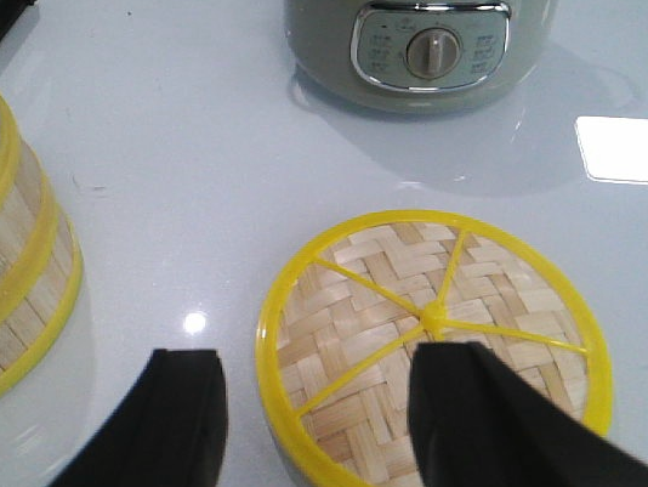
Of the two, the point at column 334, row 112 and the point at column 114, row 471, the one nearest the camera is the point at column 114, row 471.
The Euclidean distance from the point at column 320, row 269 to the point at column 334, row 112 measures twenty centimetres.
The camera depth at the point at column 178, row 375 is ten centimetres.
From the viewpoint of this photo, the point at column 634, row 245 is forty-six centimetres away.
The point at column 320, row 269 has a depth from the camera of forty-one centimetres.
Relative to the camera, the point at column 515, row 64 sits at a depth of fifty centimetres.
Relative to the camera, the point at column 350, row 102 sits at a depth of fifty-six centimetres.
